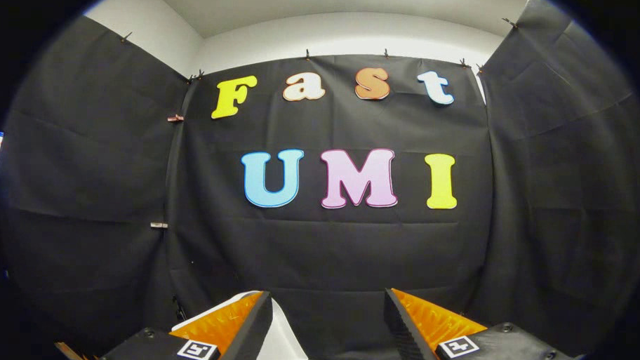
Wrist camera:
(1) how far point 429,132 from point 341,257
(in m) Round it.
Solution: Roughly 0.87m
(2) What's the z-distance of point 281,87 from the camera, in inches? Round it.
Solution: Roughly 53in
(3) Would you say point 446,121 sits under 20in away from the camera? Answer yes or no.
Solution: No
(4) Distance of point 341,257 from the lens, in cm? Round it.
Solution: Roughly 96cm
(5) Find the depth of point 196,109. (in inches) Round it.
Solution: Roughly 53in
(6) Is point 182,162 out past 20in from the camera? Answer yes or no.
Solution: Yes
